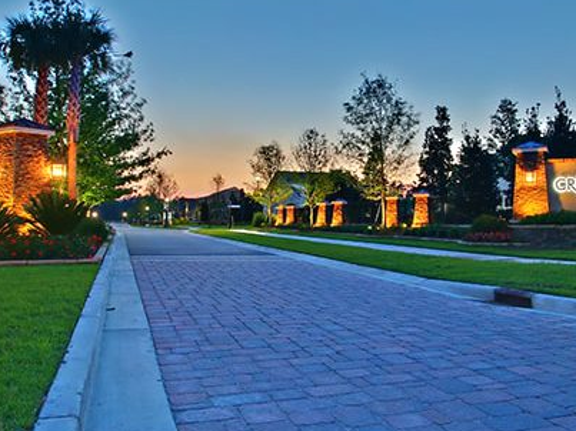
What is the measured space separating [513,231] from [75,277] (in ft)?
60.0

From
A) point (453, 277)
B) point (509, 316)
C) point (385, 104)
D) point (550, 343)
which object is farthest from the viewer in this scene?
point (385, 104)

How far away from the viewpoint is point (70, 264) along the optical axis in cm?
1397

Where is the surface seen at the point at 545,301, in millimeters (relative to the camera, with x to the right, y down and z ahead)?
(3769, 1273, 8238)

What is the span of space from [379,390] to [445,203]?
43.5m

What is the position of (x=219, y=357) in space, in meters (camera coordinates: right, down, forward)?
(-0.63, 1.32, 5.58)

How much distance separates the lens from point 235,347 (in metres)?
5.98

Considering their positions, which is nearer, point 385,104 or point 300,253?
point 300,253

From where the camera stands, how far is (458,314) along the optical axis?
778cm

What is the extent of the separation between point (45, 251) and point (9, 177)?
575 centimetres

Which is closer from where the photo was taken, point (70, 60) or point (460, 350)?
point (460, 350)

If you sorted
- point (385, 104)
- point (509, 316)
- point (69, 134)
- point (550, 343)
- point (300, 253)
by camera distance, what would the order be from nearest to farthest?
point (550, 343) → point (509, 316) → point (300, 253) → point (69, 134) → point (385, 104)

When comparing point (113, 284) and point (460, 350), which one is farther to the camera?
point (113, 284)

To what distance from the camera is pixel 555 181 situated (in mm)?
26590

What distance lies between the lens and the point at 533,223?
23.4 m

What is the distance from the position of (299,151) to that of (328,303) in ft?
140

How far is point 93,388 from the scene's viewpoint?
15.3ft

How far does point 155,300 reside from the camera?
929 cm

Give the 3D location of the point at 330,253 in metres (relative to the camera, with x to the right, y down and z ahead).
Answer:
(1.35, 1.17, 18.03)

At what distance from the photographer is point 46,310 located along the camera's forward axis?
7119 mm

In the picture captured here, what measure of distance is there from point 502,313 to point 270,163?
49272mm

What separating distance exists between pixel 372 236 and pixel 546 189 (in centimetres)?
984

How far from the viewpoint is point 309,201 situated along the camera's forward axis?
48.3 metres
